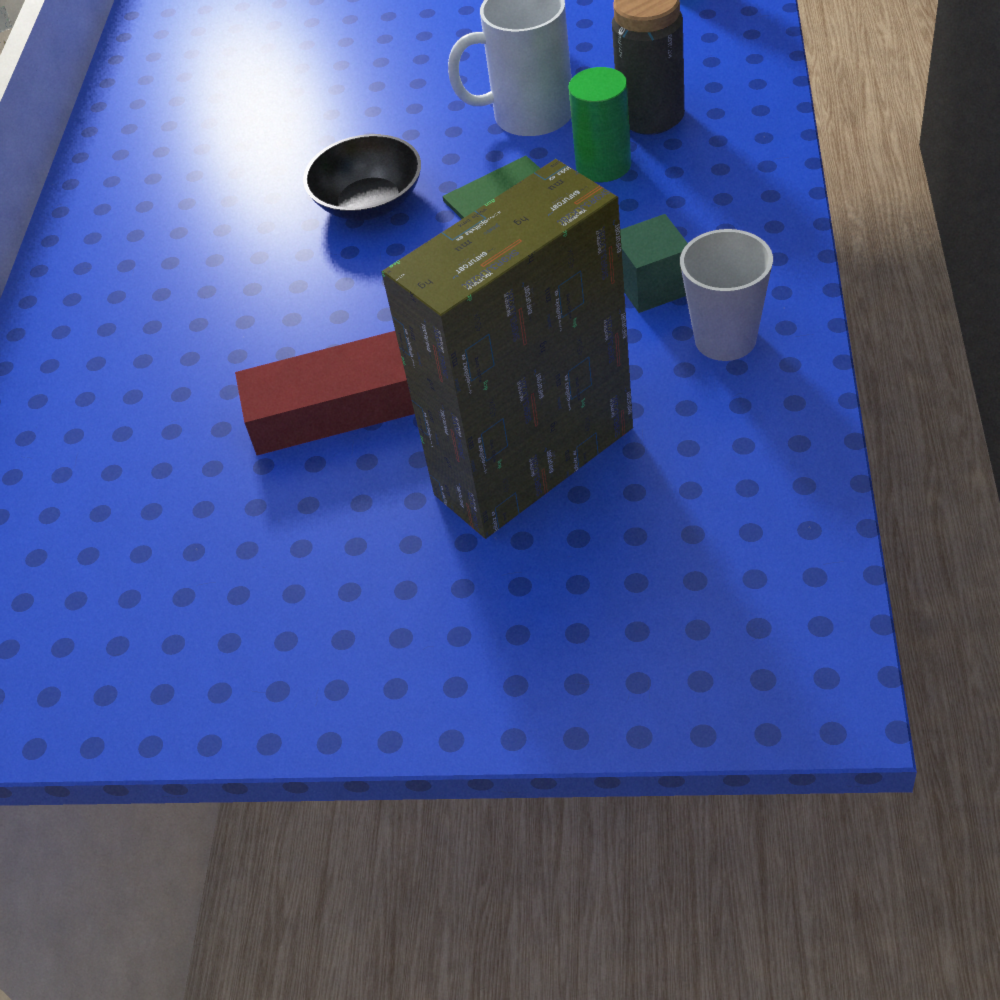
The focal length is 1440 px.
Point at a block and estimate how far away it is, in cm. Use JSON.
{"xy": [324, 393], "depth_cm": 108.7}
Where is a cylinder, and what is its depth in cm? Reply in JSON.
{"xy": [600, 123], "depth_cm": 121.8}
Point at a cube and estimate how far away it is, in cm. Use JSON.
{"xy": [652, 263], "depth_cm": 112.4}
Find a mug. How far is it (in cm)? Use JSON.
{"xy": [521, 65], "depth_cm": 126.3}
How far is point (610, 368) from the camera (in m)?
1.014
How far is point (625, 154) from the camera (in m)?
1.255
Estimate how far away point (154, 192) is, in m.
1.332
